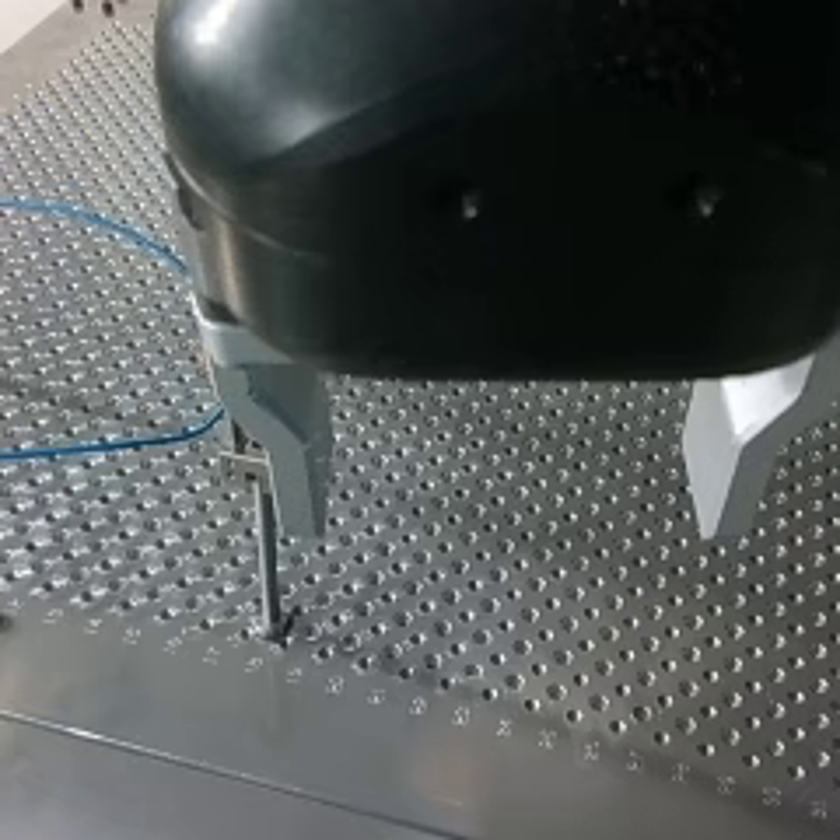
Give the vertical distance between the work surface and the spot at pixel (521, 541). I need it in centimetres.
0.0 centimetres
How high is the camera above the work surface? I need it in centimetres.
42.9 centimetres
